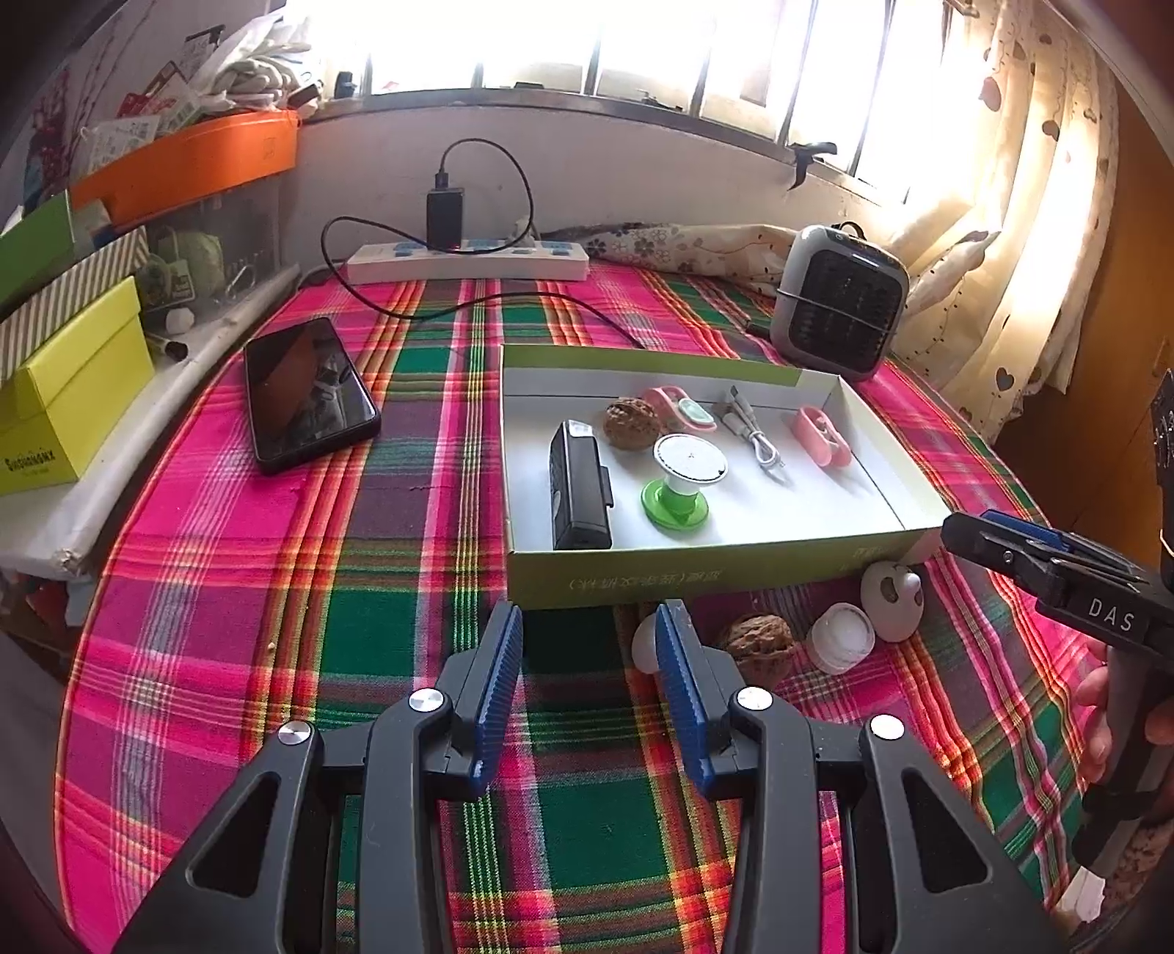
The walnut located at 629,419 measures 3cm across.
The estimated distance from the walnut located at 629,419 to the pink holder located at 813,428 is 13cm.
